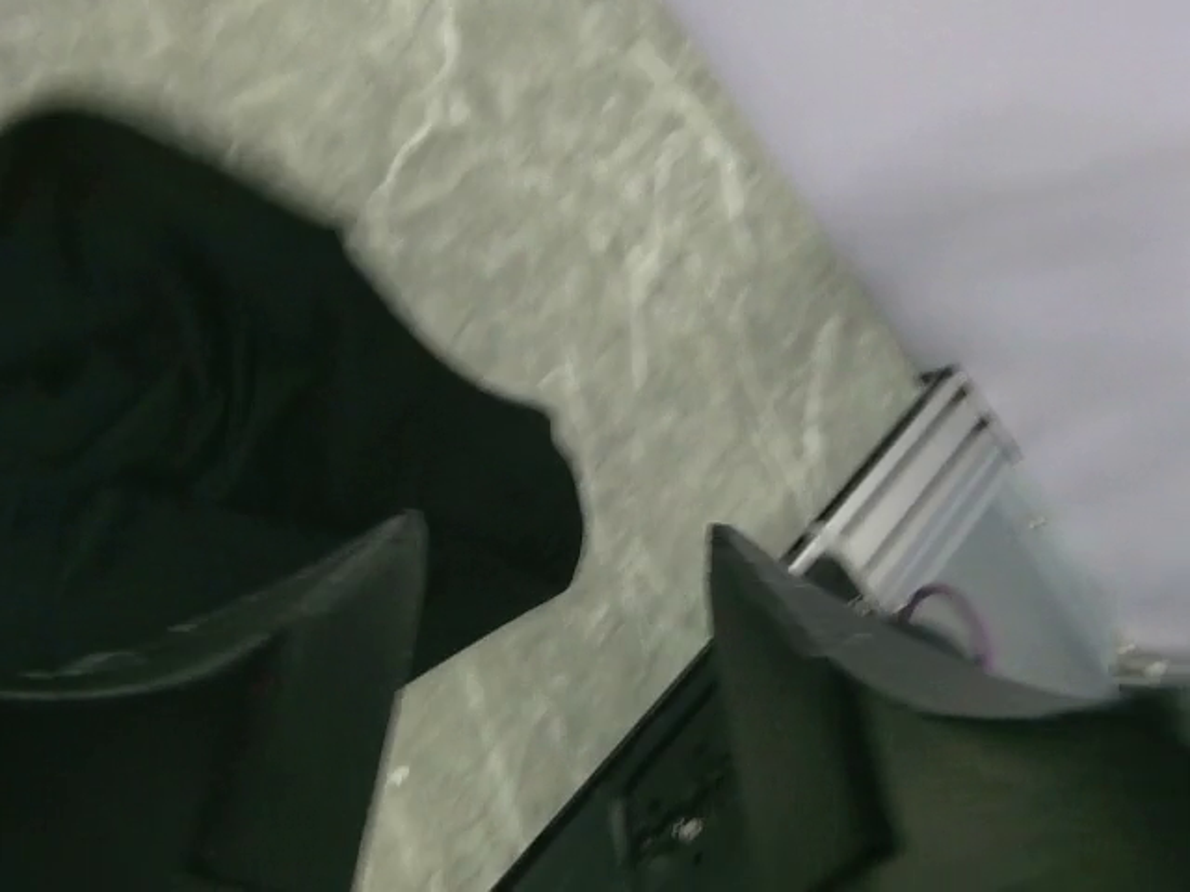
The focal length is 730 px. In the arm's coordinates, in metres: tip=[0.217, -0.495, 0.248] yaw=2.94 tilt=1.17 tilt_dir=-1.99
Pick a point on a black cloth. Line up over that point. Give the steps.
Black cloth: at (220, 407)
Where the gripper would land: (370, 585)
Gap right in the image ≈ -0.072 m
Gap up in the image ≈ 0.075 m
Image right, in the arm's axes = (cos(yaw), sin(yaw)) = (cos(2.94), sin(2.94)) = (-0.980, 0.200)
Image up, in the arm's axes = (-sin(yaw), cos(yaw)) = (-0.200, -0.980)
Move = gap right × image right + gap up × image up = -0.072 × (-0.980, 0.200) + 0.075 × (-0.200, -0.980) = (0.056, -0.088) m
Target = tip + move = (0.217, -0.495) + (0.056, -0.088) = (0.273, -0.583) m
Distance to move = √(0.056² + (-0.088)²) = 0.104 m
Lined up already (within 0.02 m)? 0.104 ≥ 0.02, so no
